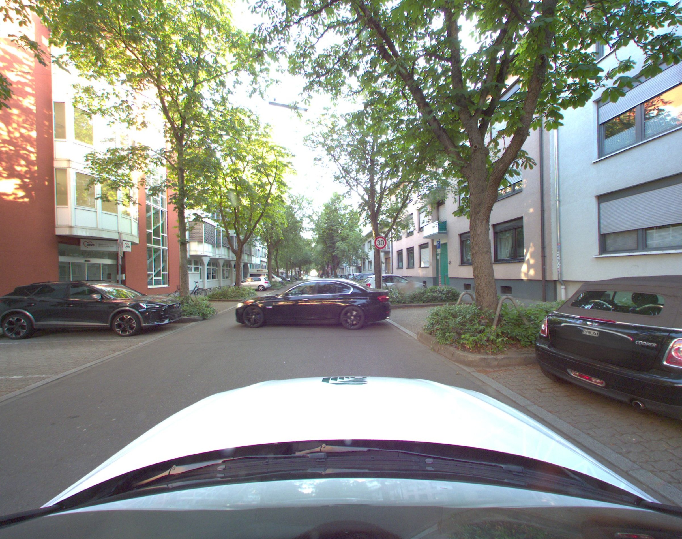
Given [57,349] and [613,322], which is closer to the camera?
[613,322]

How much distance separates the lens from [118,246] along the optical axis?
1123 centimetres

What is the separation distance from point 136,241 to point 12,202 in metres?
5.19

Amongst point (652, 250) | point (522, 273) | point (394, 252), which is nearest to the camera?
point (652, 250)

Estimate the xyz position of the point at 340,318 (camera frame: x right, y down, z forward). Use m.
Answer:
(-0.03, 1.38, 7.73)

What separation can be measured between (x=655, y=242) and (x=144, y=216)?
2407cm

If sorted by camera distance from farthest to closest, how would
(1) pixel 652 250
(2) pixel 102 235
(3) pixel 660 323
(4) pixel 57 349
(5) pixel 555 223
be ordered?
1. (2) pixel 102 235
2. (5) pixel 555 223
3. (1) pixel 652 250
4. (4) pixel 57 349
5. (3) pixel 660 323

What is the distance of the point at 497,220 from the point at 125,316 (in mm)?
15267

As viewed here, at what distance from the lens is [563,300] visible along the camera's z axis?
3632mm

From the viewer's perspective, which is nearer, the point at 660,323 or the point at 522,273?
the point at 660,323

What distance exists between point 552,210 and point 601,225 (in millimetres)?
1845

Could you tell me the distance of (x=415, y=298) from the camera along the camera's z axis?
1298 cm

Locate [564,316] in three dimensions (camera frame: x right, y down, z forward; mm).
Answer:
(2727, 571, 3348)

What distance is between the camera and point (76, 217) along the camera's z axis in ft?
39.6

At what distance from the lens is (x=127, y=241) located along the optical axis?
14291 millimetres

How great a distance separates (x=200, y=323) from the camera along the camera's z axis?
9.41 meters

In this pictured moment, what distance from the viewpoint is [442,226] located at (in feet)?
60.8

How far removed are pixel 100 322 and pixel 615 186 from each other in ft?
50.0

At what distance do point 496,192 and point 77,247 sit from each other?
18609 millimetres

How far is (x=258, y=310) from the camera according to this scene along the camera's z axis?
819 cm

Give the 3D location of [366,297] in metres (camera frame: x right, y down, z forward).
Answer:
(0.71, 0.79, 7.72)

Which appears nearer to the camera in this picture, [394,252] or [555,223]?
[555,223]

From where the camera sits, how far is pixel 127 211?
16409 millimetres
